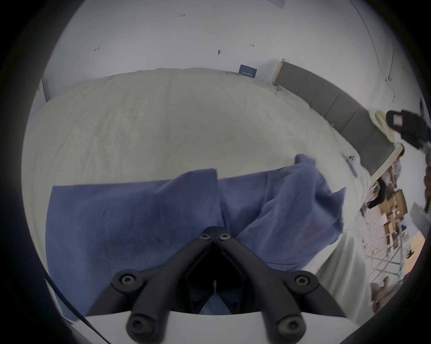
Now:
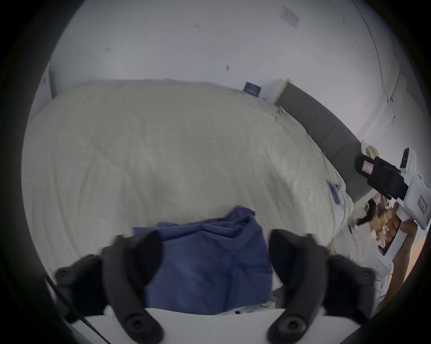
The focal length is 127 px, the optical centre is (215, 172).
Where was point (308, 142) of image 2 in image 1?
[314, 115]
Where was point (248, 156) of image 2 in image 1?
[246, 116]
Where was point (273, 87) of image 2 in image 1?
[269, 67]
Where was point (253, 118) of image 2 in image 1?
[250, 90]
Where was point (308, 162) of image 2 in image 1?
[317, 131]
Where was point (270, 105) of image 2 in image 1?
[268, 84]
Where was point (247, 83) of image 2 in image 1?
[242, 66]
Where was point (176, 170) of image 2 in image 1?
[152, 127]
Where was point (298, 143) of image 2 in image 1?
[303, 114]
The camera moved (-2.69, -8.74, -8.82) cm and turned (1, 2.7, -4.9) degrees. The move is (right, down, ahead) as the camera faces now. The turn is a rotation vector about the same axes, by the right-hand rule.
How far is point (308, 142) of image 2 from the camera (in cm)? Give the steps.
Same point in image 1: (314, 115)
Lens distortion: too large to triangulate
Depth ≈ 71.0 cm
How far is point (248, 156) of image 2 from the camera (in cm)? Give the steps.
Same point in image 1: (246, 116)
Lens distortion: too large to triangulate
Depth ≈ 41.8 cm
